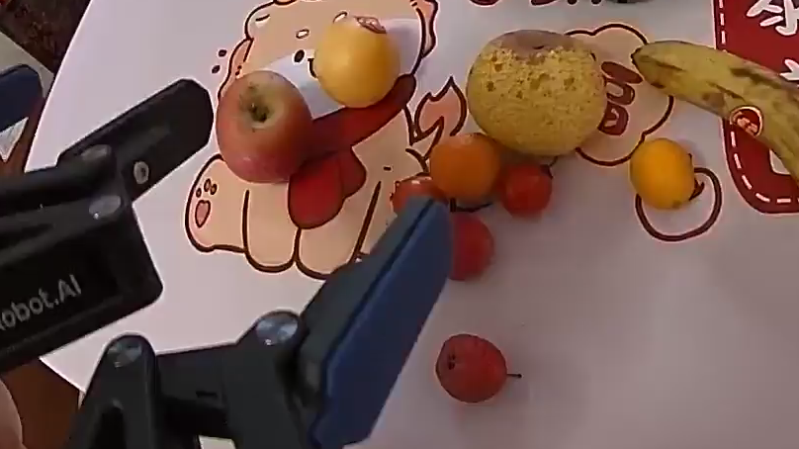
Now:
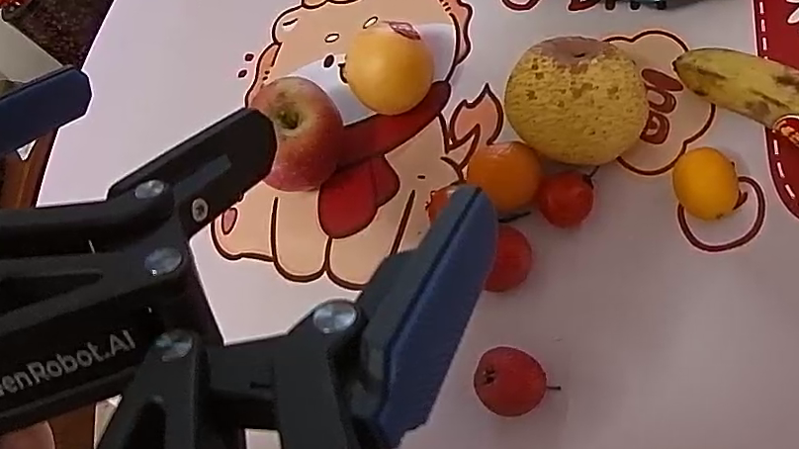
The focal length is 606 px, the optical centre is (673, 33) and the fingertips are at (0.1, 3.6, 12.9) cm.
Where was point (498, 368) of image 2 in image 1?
[459, 354]
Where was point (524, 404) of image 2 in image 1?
[486, 390]
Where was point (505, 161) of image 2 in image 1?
[467, 152]
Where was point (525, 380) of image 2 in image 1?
[486, 367]
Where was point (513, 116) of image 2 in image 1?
[475, 108]
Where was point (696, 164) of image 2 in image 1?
[654, 155]
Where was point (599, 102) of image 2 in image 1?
[556, 93]
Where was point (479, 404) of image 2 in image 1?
[441, 391]
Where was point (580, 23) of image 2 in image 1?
[543, 17]
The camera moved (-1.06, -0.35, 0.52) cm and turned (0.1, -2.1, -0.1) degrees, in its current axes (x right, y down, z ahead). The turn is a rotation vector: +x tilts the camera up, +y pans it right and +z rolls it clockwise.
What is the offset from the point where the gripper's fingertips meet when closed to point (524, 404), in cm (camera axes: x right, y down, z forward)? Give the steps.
Match in image 1: (486, 390)
Lens distortion: noticeable, but triangulation still works here
With the camera's turn undone = (486, 390) rotated by (-0.1, 2.1, 0.1) degrees = (509, 387)
Parallax in y = 387 - 404 = -17 px
Pixels from centre = 387 - 33 = 354 px
Depth = (focal length × move down - pixels from centre × move ahead) / parallax = (606 × (-0.35) - 354 × 0.52) / (-17) = (-212.1 - 184.08) / (-17) = -396.18 / (-17) = 23.3 cm
Right of the camera ≈ -6.8 cm
Down from the camera ≈ 16.9 cm
From the fingertips = (right, down, depth) - fingertips = (-6.8, 16.9, 23.3) - (0.1, 3.6, 12.9) = (-6.9, 13.3, 10.4) cm
Would the fingertips close on that exact spot? no
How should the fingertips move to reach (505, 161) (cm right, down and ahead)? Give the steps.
Match in image 1: (467, 152)
Lens distortion: too large to triangulate
Depth ≈ 28.2 cm
Right of the camera ≈ -8.1 cm
Down from the camera ≈ 6.2 cm
From the fingertips = (right, down, depth) - fingertips = (-8.1, 6.2, 28.2) - (0.1, 3.6, 12.9) = (-8.2, 2.6, 15.3) cm
Would the fingertips close on that exact spot? no
